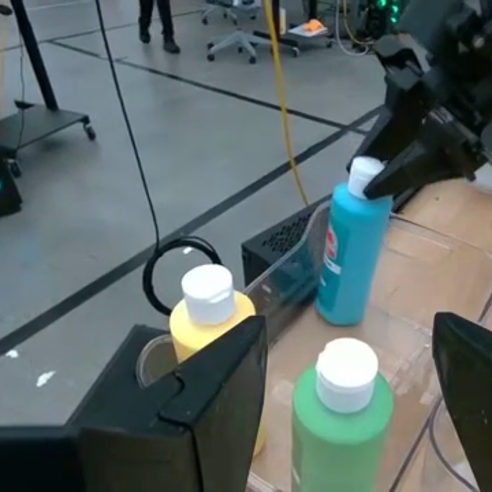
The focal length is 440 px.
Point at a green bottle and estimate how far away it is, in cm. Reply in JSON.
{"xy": [343, 395], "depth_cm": 19.2}
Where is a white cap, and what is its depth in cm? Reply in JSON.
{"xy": [349, 360], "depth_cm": 19.6}
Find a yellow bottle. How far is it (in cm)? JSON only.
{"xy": [215, 306], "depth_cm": 23.4}
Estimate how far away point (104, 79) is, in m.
3.61
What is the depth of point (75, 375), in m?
1.39
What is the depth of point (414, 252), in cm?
52.8
